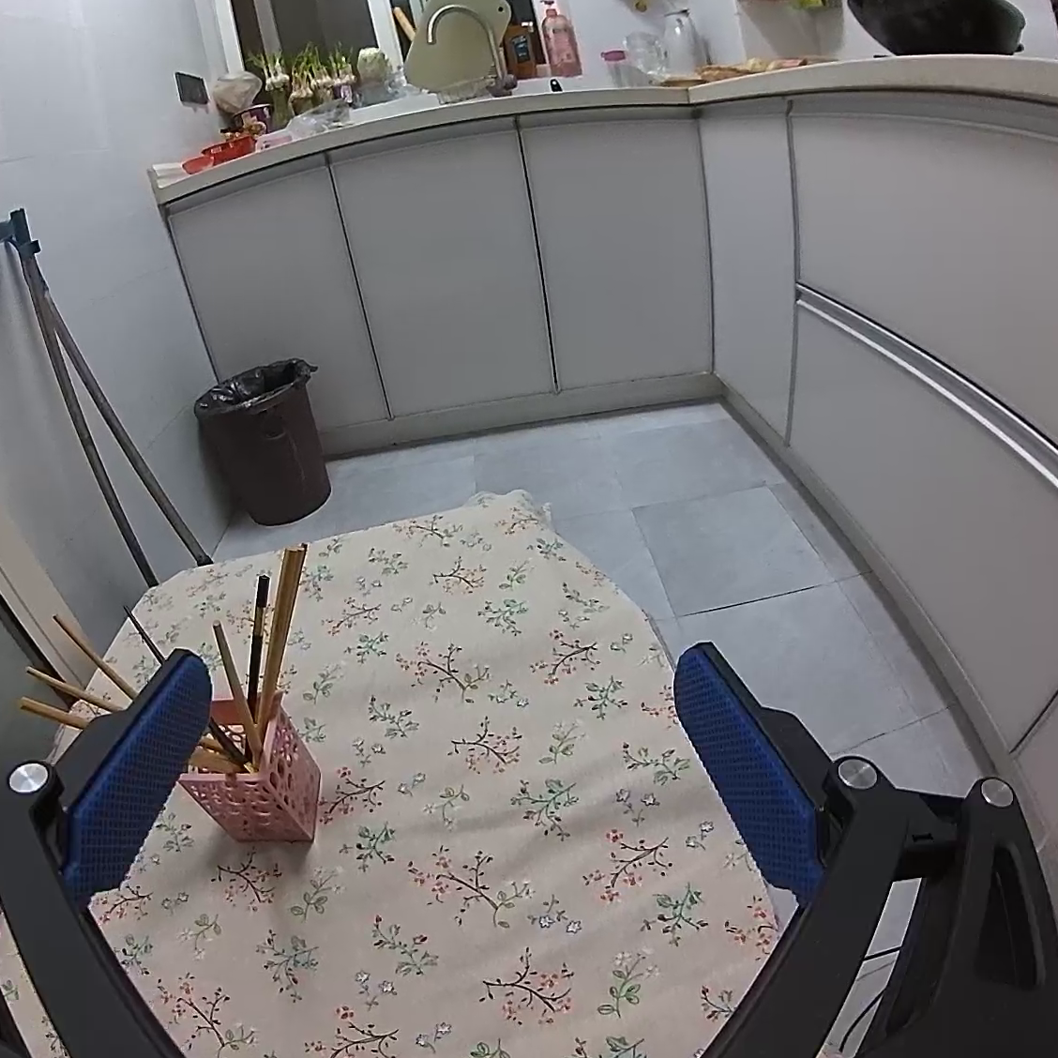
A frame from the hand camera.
Q1. Suppose the image is mirrored so that its top and bottom trade places. Is the black bin seen at <258, 427> then on the right or left side?
A. right B. left
A1. B.

Q2. Where, left or right, would the black bin seen at <258, 427> be in a top-bottom flipped copy of the picture?
A. left B. right
A2. A.

